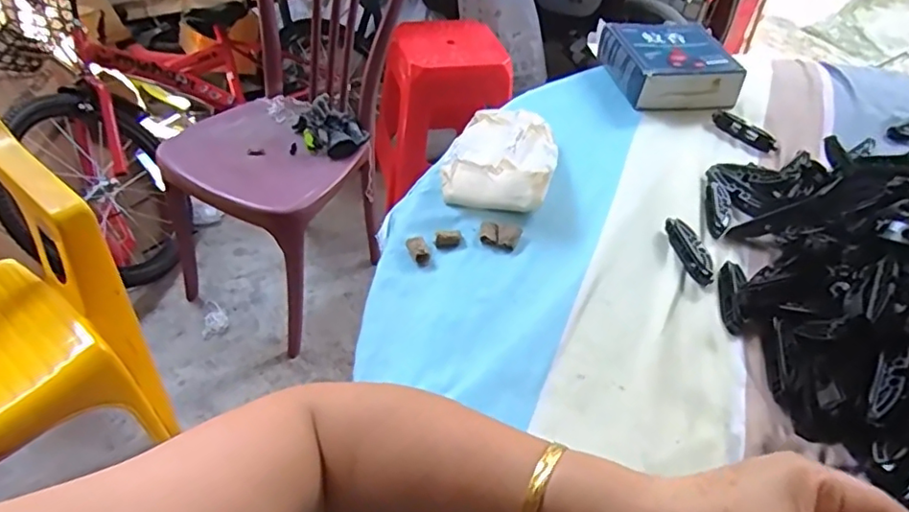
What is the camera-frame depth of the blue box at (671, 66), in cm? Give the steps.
Edges: (604, 66), (742, 66)
Real size across the line of sight ≈ 18.0 cm
Size in pixels = 742 - 604 = 138 px
Focal length ≈ 590 px
Depth = focal length · real size / size in pixels = 590 · 18.0 / 138 = 77.0 cm
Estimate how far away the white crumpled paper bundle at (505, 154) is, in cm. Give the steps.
Edges: (437, 163), (557, 163)
Real size across the line of sight ≈ 12.2 cm
Size in pixels = 557 - 437 = 120 px
Depth = focal length · real size / size in pixels = 590 · 12.2 / 120 = 60.0 cm
